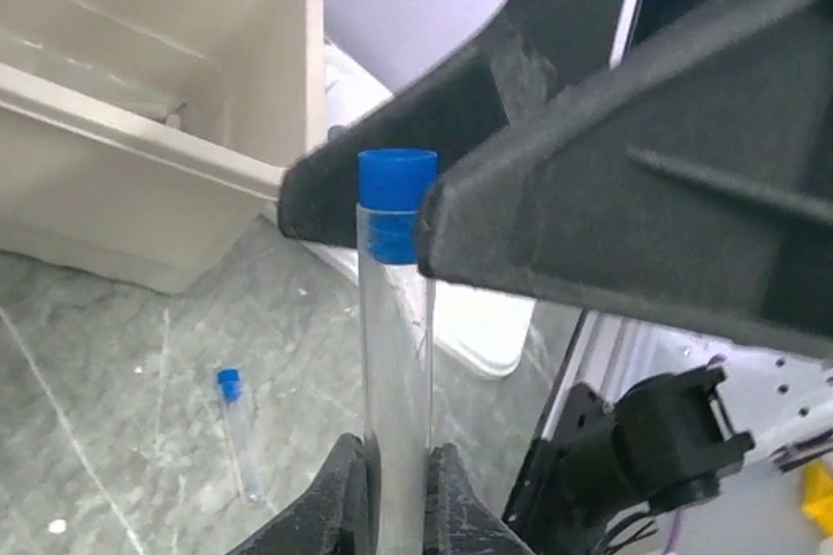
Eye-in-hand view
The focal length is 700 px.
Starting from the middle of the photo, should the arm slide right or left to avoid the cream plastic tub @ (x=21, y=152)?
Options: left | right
right
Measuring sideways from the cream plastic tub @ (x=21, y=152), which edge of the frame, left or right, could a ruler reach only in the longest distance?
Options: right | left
right
